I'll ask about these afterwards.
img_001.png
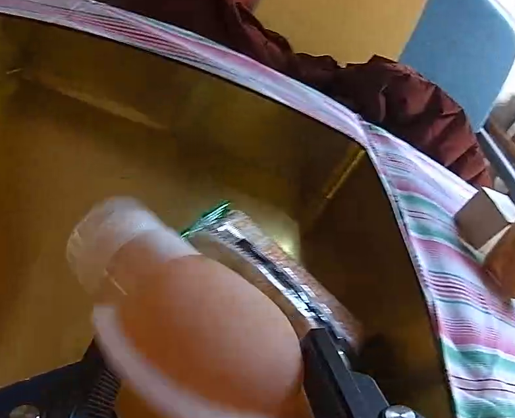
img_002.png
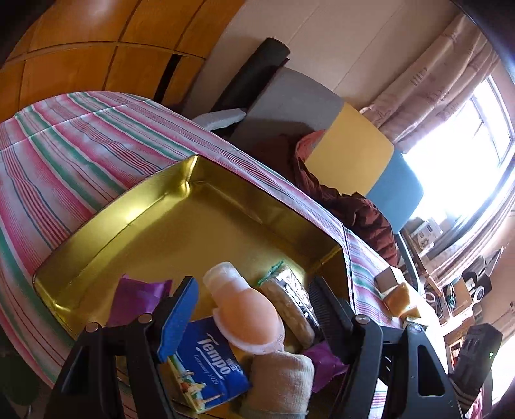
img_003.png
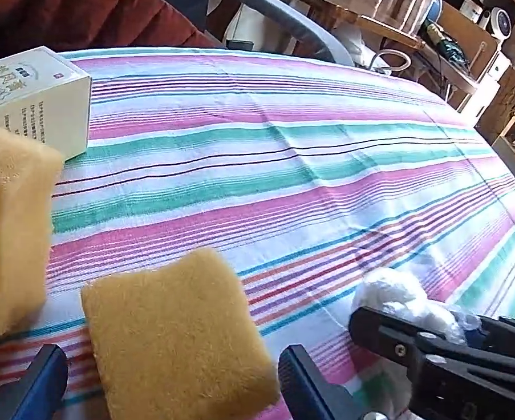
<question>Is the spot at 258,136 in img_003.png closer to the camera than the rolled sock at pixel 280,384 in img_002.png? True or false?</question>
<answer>false</answer>
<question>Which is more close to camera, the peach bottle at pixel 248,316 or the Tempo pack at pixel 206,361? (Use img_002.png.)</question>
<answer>the Tempo pack</answer>
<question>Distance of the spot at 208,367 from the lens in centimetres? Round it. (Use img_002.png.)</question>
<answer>11 centimeters</answer>
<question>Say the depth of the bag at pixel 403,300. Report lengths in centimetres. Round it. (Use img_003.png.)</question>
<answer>16 centimeters</answer>
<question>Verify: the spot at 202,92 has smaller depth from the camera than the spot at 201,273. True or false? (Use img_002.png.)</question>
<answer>false</answer>
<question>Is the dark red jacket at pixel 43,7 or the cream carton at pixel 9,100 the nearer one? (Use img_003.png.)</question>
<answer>the cream carton</answer>
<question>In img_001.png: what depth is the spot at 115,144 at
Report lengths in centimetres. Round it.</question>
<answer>23 centimeters</answer>
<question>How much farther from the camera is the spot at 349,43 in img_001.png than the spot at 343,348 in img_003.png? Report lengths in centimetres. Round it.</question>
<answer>76 centimeters</answer>
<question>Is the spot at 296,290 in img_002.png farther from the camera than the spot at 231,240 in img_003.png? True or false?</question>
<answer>true</answer>
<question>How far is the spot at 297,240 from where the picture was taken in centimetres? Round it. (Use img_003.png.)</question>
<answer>19 centimeters</answer>
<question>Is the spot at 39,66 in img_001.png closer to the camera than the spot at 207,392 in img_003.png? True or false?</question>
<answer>false</answer>
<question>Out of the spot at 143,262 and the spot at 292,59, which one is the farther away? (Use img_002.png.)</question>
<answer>the spot at 292,59</answer>
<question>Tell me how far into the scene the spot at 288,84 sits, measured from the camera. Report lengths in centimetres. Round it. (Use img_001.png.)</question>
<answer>43 centimeters</answer>
